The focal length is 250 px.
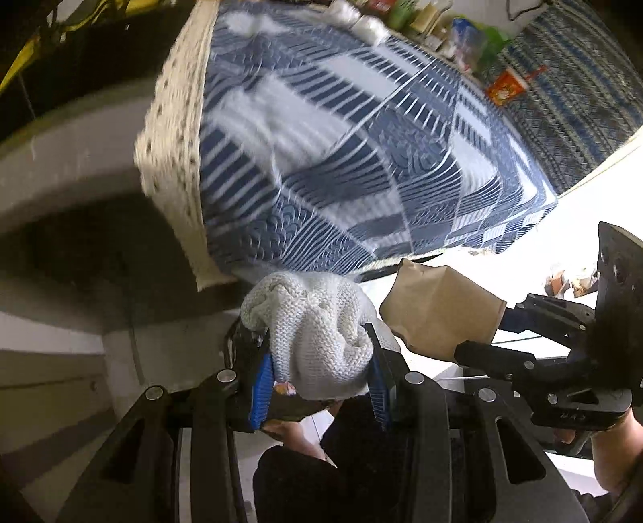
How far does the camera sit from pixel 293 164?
0.141m

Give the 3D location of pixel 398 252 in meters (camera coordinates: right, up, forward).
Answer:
(0.146, 0.031, 0.465)

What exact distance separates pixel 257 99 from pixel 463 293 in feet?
0.592

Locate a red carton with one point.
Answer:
(506, 86)

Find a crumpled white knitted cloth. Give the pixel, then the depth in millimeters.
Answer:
[317, 334], 90 millimeters

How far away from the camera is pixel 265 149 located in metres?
0.125

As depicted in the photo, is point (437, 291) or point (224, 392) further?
point (437, 291)

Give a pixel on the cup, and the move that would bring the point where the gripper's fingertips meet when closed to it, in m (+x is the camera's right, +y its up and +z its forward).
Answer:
(437, 309), offset (0.076, 0.008, 0.019)

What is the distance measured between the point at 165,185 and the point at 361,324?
128mm

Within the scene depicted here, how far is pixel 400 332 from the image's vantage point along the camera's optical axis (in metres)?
0.159

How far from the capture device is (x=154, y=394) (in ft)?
0.200

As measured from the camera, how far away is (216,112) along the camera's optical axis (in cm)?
11.1

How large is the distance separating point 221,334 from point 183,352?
16.7cm

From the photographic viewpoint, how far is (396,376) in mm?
81

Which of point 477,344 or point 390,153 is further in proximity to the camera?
point 390,153

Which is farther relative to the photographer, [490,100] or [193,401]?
[490,100]

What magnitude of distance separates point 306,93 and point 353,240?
0.216 meters

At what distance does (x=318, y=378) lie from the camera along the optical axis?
8.8 centimetres

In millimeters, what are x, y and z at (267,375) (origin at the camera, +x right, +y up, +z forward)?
(-21, -40, 86)

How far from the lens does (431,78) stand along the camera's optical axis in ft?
0.918
